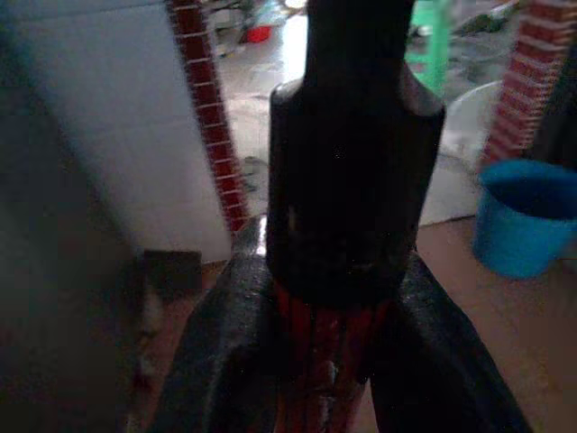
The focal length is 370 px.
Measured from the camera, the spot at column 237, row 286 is 0.064 m away.
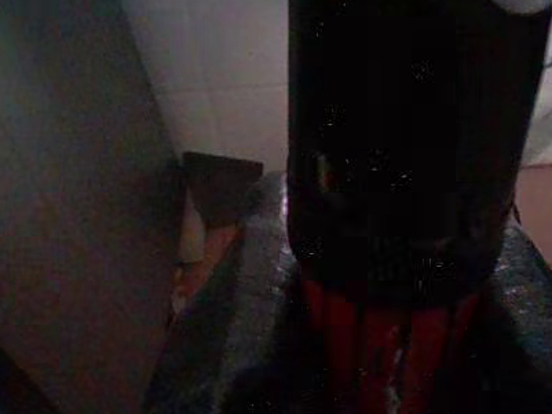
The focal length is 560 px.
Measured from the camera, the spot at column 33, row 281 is 0.607 m away.
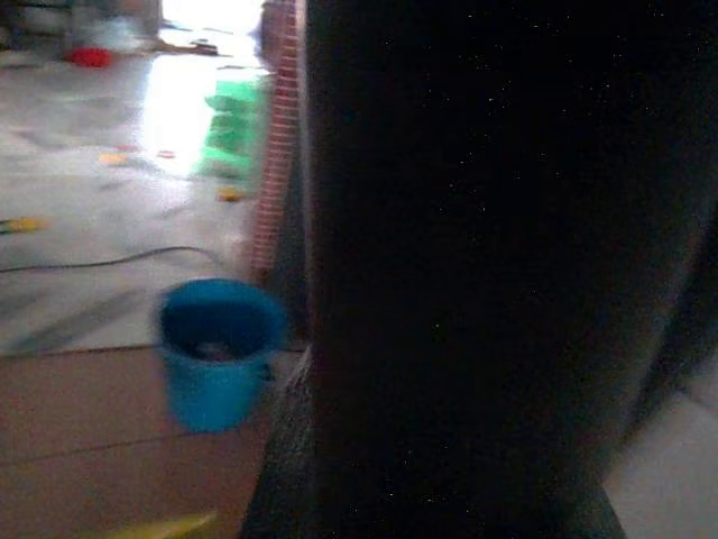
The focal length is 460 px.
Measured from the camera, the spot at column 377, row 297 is 0.061 m away.
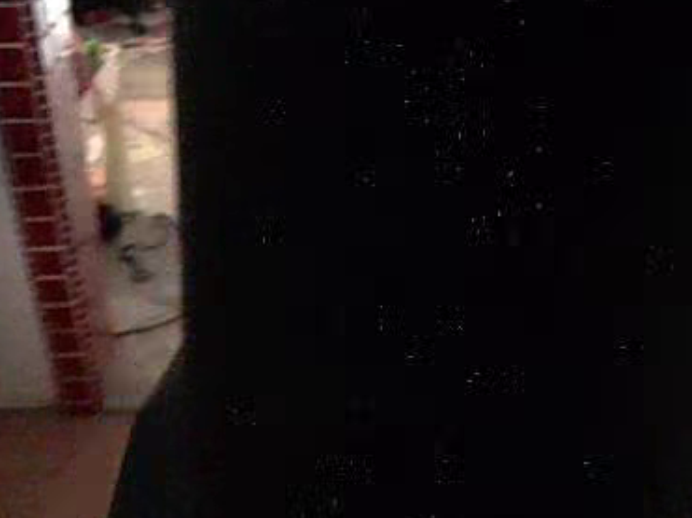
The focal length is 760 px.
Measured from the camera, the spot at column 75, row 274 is 1.088 m away.
